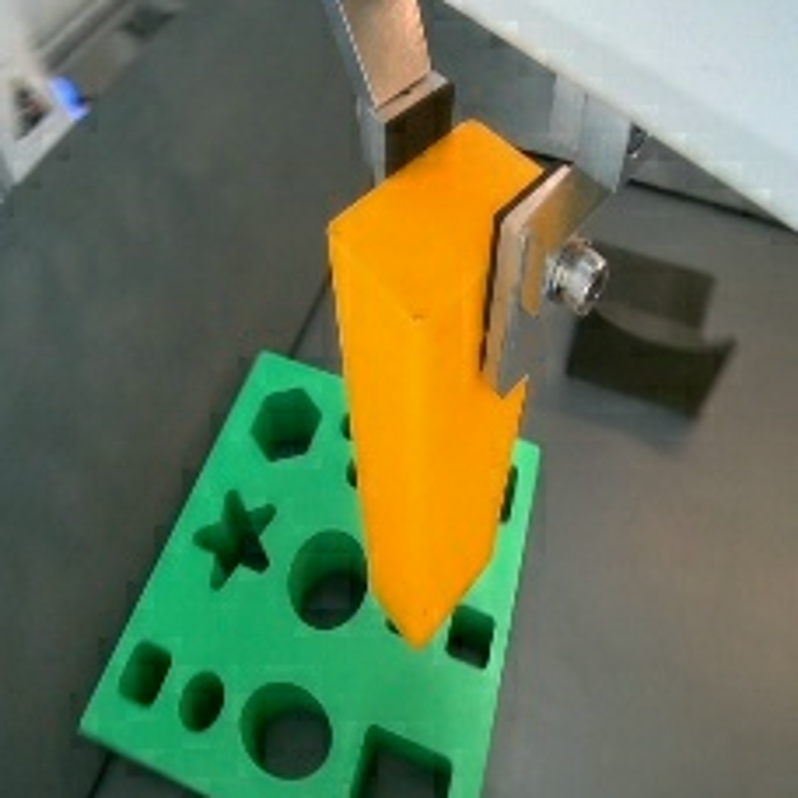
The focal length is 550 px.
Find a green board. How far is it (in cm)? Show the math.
Pixel: (253, 670)
Opposite edges: (161, 558), (498, 676)
Span in pixels = sqrt((498 - 161)^2 + (676 - 558)^2) = 357 px
True span: about 22.7 cm
Depth = focal length * true span / span in pixels = 550 * 22.7 / 357 = 35.0 cm
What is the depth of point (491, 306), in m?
0.13
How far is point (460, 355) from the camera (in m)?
0.13
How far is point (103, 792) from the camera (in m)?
0.35
